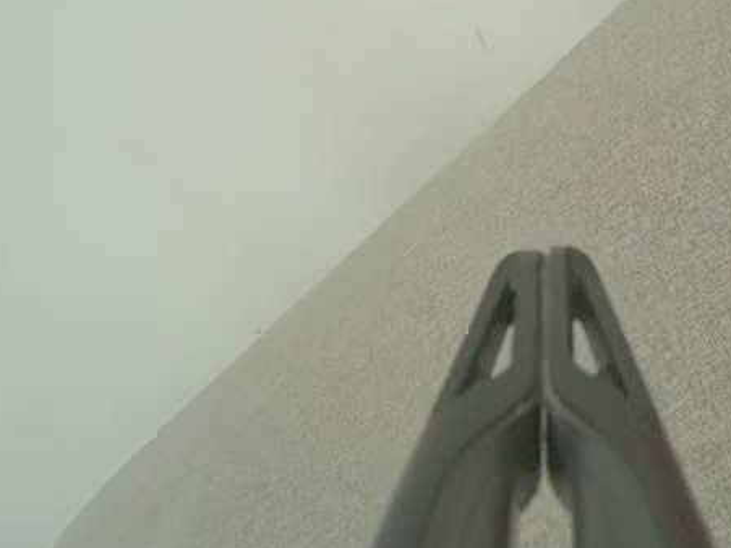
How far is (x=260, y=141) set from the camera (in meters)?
0.687

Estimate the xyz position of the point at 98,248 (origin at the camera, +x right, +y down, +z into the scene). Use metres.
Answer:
(-0.225, -0.023, 0.769)

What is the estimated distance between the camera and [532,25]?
59.4 centimetres

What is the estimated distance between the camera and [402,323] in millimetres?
408

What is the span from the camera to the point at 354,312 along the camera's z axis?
48.7 cm

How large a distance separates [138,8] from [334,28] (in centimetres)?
14.2

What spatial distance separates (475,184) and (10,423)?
0.629 m

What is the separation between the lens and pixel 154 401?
0.861 metres

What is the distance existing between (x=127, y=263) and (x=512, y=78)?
0.381 m

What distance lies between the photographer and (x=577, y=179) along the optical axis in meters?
0.359

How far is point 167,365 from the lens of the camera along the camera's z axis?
2.739 feet

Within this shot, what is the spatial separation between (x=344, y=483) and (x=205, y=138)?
414 millimetres

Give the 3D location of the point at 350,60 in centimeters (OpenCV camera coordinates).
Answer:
(-1.1, -16.6, 63.6)

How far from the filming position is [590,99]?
0.412 meters

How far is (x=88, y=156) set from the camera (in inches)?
28.23

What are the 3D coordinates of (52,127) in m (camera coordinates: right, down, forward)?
(-0.241, -0.118, 0.706)

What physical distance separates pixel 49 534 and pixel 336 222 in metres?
0.532
